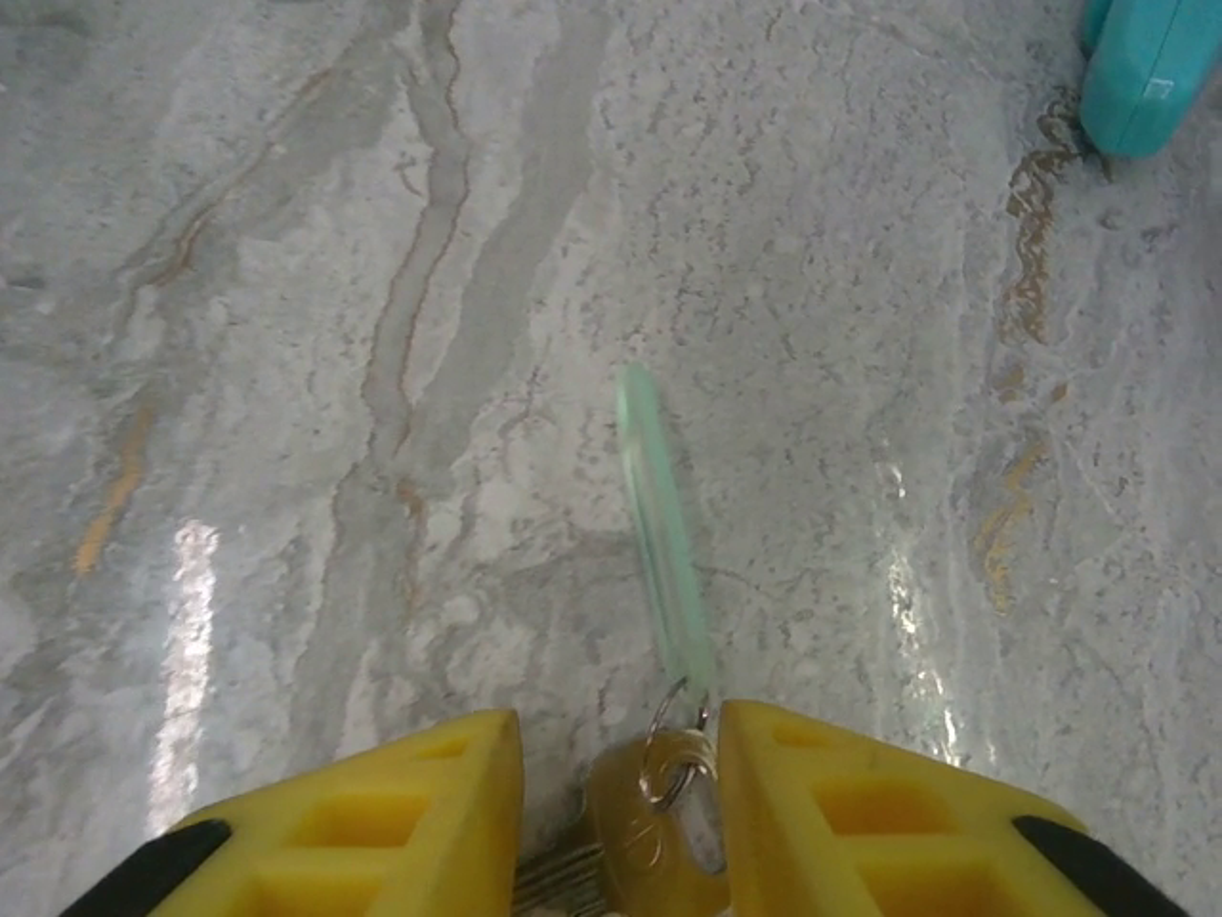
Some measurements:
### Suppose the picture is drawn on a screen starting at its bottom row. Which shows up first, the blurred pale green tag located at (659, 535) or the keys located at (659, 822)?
The keys.

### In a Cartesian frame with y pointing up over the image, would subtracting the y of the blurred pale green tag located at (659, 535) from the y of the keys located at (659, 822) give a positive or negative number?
Negative.

